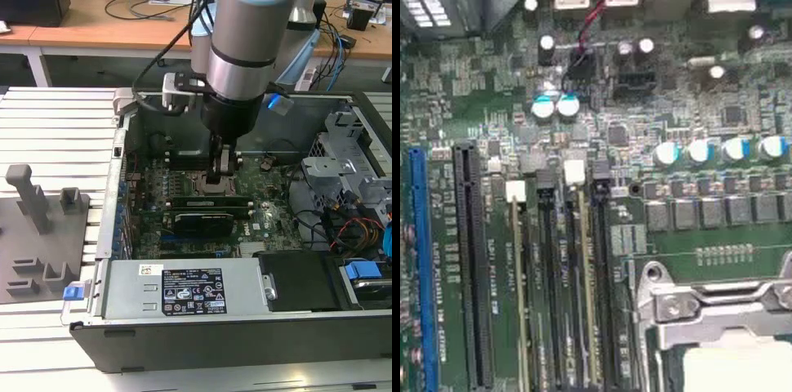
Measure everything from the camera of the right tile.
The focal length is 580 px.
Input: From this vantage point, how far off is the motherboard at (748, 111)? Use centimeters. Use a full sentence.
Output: From the viewpoint of this photo, the motherboard at (748, 111) is 23.0 cm away.
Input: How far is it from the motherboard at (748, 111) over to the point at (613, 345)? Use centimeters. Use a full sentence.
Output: The distance from the motherboard at (748, 111) to the point at (613, 345) is 10.5 cm.
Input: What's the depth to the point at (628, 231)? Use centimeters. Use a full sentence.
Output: In camera coordinates, the point at (628, 231) has a depth of 22.4 cm.
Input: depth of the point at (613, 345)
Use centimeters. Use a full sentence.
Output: From the viewpoint of this photo, the point at (613, 345) is 22.0 cm away.
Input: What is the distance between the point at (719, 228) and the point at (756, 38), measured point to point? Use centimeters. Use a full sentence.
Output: Between the point at (719, 228) and the point at (756, 38), the distance is 7.3 cm.
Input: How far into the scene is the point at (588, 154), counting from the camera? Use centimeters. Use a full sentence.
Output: The camera is separated from the point at (588, 154) by 22.4 cm.
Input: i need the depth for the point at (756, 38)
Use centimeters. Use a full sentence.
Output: The image puts the point at (756, 38) at a depth of 22.2 cm.
